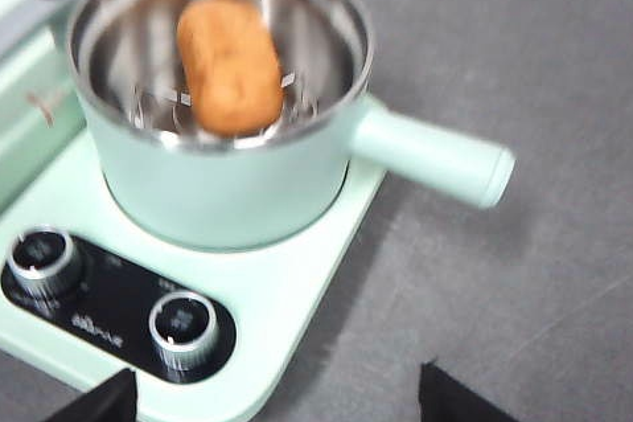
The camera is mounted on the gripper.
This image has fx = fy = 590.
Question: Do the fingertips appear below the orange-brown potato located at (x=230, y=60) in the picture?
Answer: yes

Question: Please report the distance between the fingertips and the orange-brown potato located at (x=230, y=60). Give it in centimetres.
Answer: approx 22.1 cm

